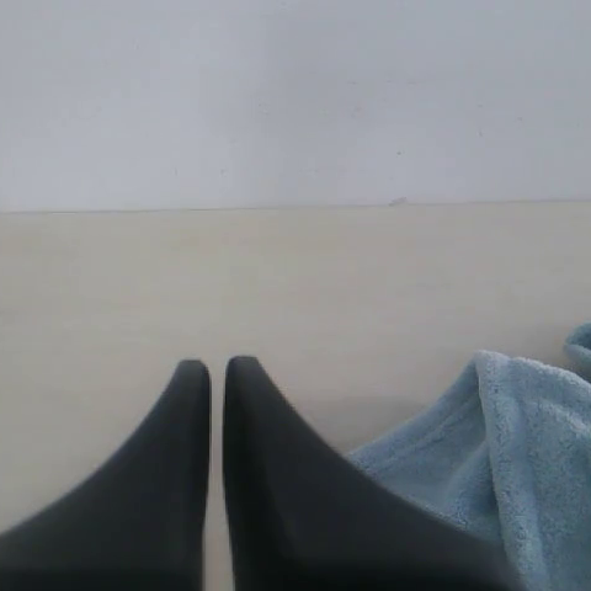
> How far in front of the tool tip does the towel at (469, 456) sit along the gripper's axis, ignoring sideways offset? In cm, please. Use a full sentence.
Looking down the gripper's axis, the fingertips are behind the towel at (469, 456) by 21.3 cm.
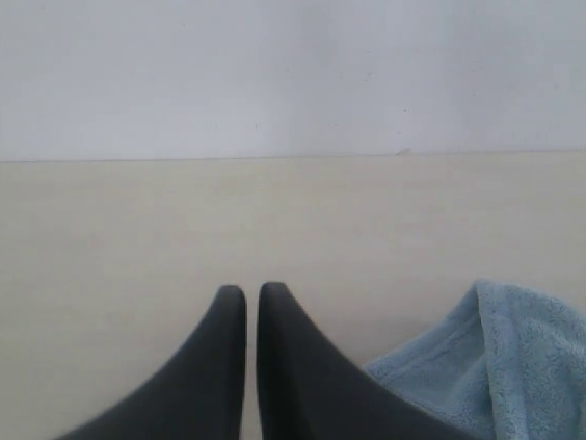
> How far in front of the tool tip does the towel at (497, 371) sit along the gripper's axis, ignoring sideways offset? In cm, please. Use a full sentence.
Looking down the gripper's axis, the fingertips are behind the towel at (497, 371) by 20.1 cm.
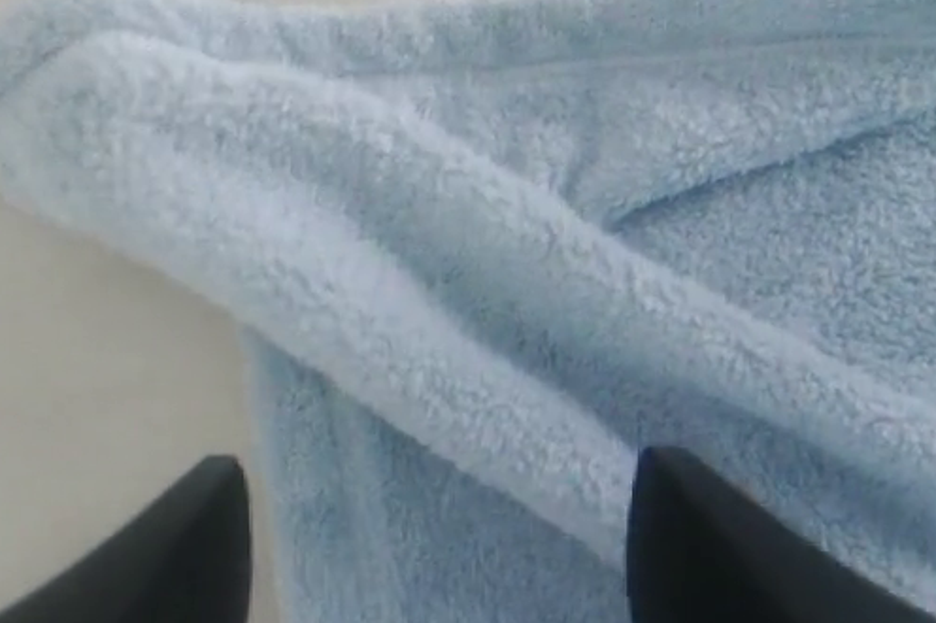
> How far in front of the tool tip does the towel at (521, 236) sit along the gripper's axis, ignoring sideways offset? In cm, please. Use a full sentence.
Looking down the gripper's axis, the fingertips are behind the towel at (521, 236) by 9.6 cm.
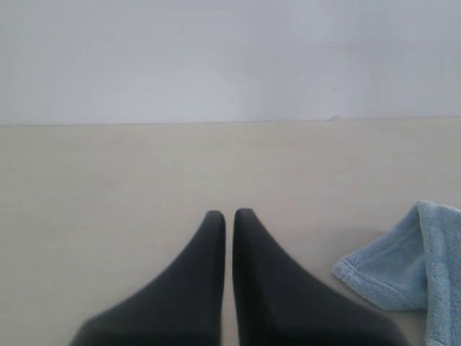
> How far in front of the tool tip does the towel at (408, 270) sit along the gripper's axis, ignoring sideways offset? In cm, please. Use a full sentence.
Looking down the gripper's axis, the fingertips are behind the towel at (408, 270) by 20.6 cm.
